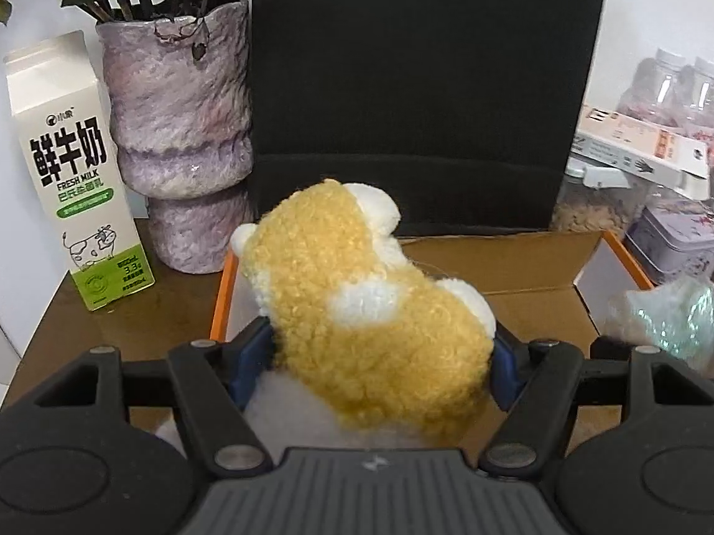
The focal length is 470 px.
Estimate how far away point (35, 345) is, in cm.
31.8
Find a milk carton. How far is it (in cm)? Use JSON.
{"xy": [59, 114], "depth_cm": 27.4}
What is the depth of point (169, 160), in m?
0.333
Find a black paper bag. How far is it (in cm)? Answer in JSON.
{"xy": [425, 35], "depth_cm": 30.8}
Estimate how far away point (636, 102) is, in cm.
44.4
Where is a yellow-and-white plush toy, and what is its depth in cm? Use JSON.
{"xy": [394, 347], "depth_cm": 10.9}
